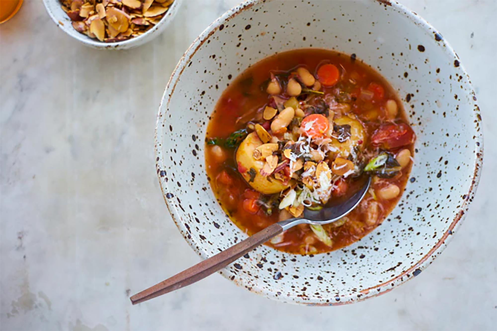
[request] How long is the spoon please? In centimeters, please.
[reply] 16.6 cm
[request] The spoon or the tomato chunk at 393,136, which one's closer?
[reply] the spoon
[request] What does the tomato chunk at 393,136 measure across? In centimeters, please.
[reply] 1.8 cm
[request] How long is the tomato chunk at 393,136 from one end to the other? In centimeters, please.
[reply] 3.1 cm
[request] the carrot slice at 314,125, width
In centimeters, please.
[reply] 2.0 cm
